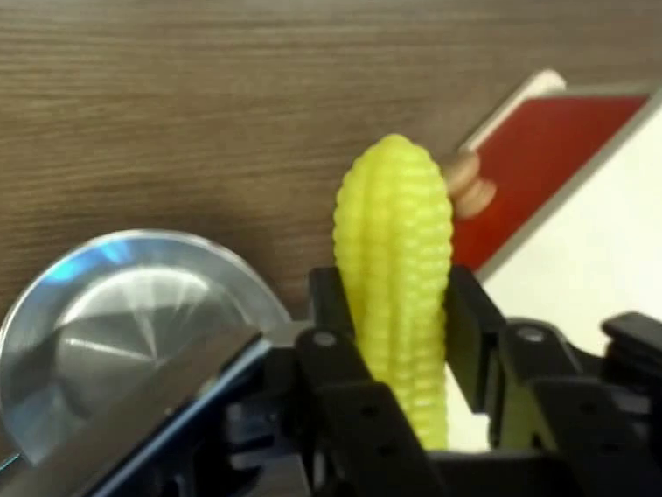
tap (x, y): No tap visible
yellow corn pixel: 394,223
